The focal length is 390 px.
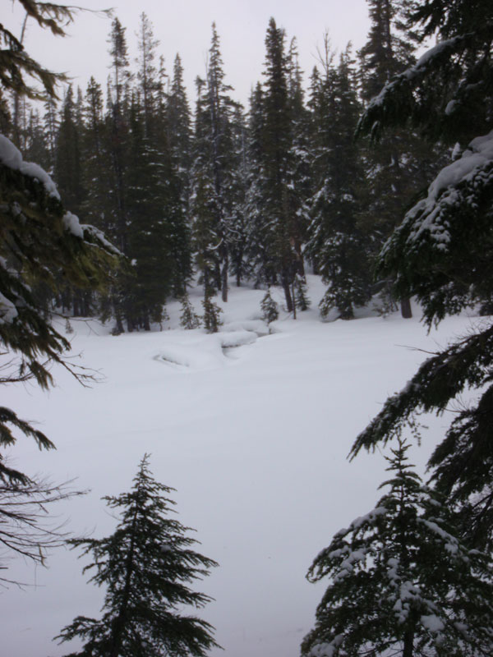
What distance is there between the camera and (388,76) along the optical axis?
17250 millimetres

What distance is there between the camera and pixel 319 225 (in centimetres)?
2333

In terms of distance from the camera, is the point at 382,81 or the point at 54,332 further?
the point at 382,81

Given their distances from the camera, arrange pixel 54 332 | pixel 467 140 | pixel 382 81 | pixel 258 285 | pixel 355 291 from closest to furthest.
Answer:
pixel 54 332, pixel 467 140, pixel 382 81, pixel 355 291, pixel 258 285

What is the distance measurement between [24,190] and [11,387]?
15.8 meters

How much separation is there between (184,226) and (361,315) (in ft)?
55.6

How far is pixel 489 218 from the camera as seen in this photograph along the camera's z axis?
253 centimetres

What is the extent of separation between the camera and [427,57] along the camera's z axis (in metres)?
3.17

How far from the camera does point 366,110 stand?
10.8ft

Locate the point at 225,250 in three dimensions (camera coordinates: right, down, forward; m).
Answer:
(-1.57, -5.87, 29.27)

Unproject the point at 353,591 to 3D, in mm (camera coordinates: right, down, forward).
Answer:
(708, 1739, 2584)

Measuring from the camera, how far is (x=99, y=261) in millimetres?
2625

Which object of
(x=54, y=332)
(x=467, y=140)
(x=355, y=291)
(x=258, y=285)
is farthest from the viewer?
(x=258, y=285)

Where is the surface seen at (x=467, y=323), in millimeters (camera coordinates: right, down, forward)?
(8594, -207, 15188)

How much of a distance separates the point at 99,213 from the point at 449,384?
85.7 feet

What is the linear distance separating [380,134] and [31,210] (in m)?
2.86

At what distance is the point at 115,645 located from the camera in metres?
3.43

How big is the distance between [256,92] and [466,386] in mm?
28847

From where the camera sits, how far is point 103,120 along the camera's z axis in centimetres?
2967

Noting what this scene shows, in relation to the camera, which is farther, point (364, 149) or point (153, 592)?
point (364, 149)

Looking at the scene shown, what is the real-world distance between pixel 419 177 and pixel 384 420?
17.6 meters

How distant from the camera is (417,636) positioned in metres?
2.46

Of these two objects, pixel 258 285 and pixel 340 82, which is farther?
pixel 258 285
